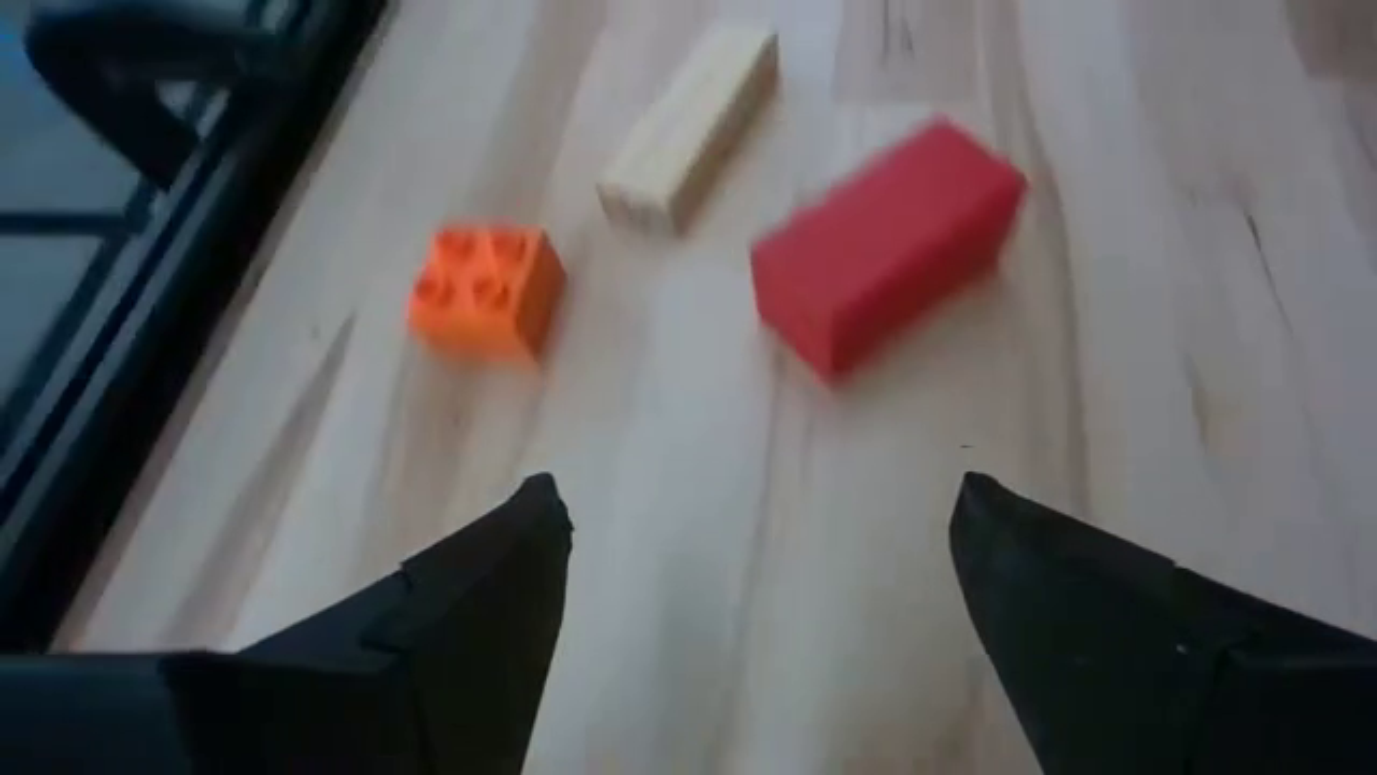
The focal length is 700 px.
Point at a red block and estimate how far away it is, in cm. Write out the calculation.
Location: (887, 242)
Opposite edges: (774, 328), (1003, 159)
Span in the image = √((1003 - 774)² + (328 - 159)²) = 285 px
Physical span ≈ 6.7 cm
Distance from the camera = focal length × physical span / span in the image = 700 × 6.7 / 285 = 16.5 cm
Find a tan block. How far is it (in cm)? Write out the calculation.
Location: (689, 125)
Opposite edges: (656, 101), (730, 148)
Span in the image = √((730 - 656)² + (148 - 101)²) = 88 px
Physical span ≈ 2.7 cm
Distance from the camera = focal length × physical span / span in the image = 700 × 2.7 / 88 = 21.5 cm
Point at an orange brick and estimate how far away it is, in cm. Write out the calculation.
Location: (487, 287)
Opposite edges: (414, 288), (560, 298)
Span in the image = √((560 - 414)² + (298 - 288)²) = 146 px
Physical span ≈ 3.9 cm
Distance from the camera = focal length × physical span / span in the image = 700 × 3.9 / 146 = 18.7 cm
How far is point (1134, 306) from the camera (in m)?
0.173
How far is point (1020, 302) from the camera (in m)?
0.178
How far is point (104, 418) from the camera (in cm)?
18.8
